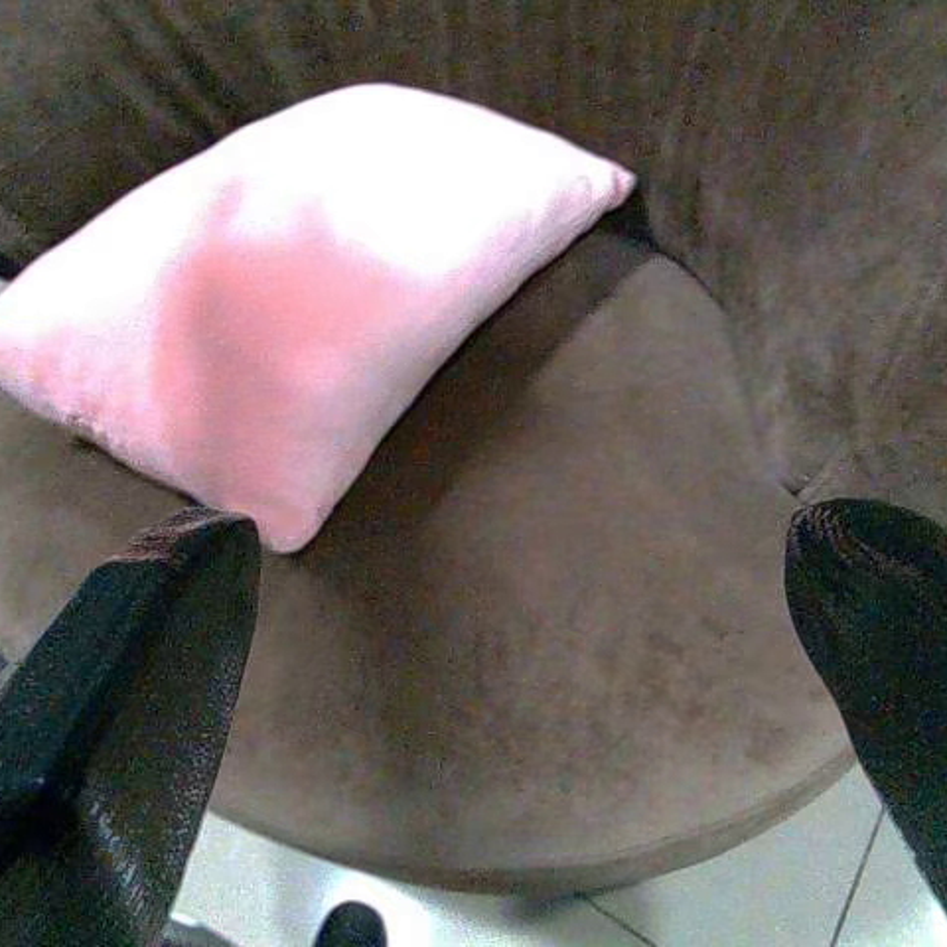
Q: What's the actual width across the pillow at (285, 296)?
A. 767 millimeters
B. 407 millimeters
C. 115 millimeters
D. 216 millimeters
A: D.
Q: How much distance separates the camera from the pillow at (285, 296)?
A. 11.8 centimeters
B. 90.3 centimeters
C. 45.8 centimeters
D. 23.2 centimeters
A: C.
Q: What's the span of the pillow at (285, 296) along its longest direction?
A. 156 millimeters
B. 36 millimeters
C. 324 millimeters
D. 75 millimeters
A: C.
